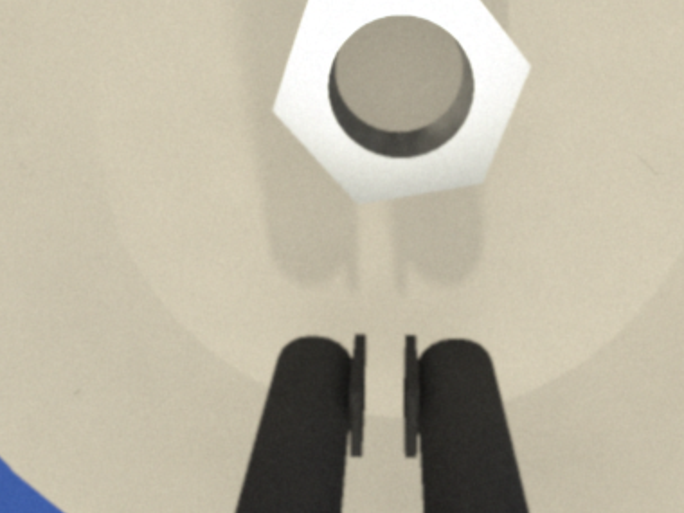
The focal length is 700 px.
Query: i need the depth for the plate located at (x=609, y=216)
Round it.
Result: About 12cm.
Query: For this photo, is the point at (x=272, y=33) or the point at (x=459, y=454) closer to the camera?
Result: The point at (x=459, y=454).
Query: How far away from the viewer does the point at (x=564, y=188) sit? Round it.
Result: About 12cm.
